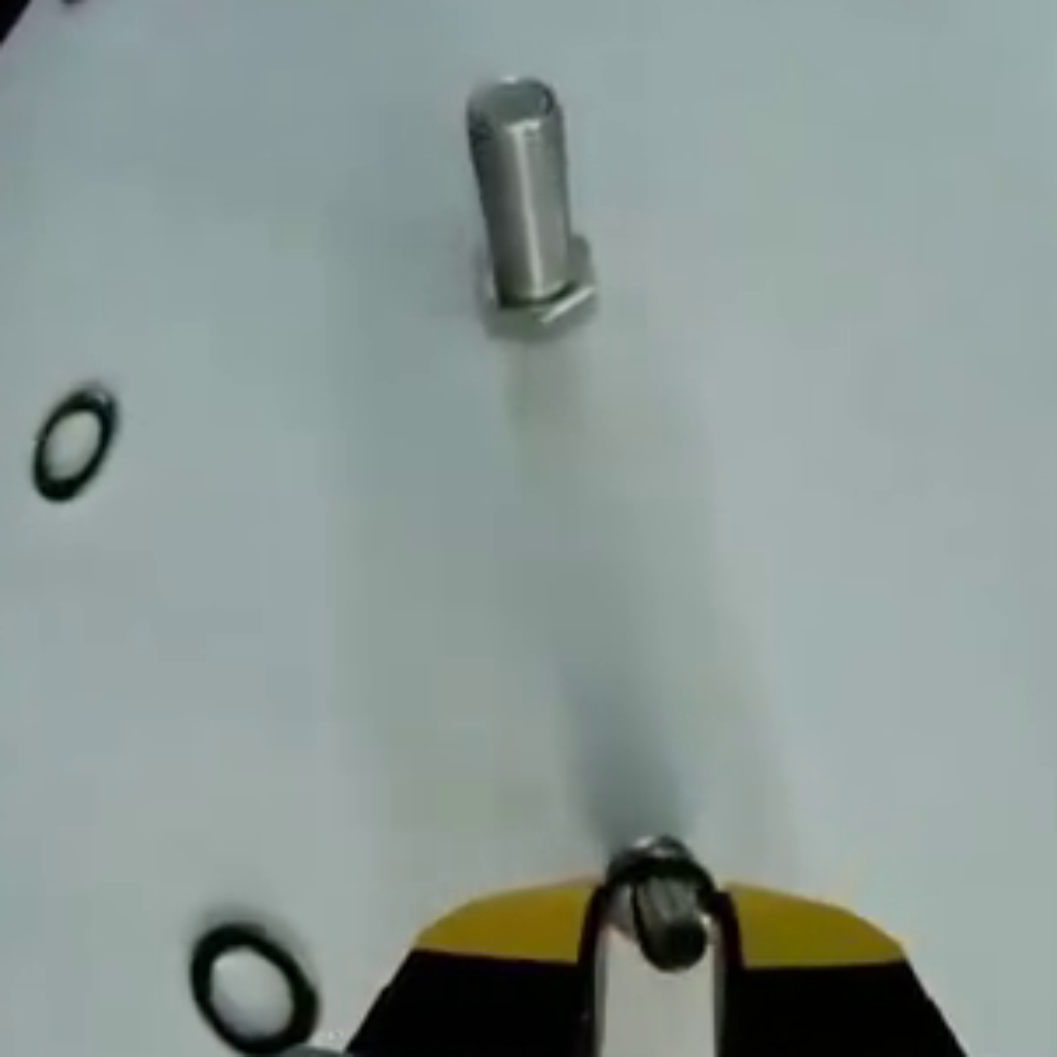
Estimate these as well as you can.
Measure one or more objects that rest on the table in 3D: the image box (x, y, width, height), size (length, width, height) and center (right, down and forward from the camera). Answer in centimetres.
silver metal bolt: [466, 80, 129, 260]; [2.5, 2.3, 6.7]; [0.0, -6.5, 15.8] cm

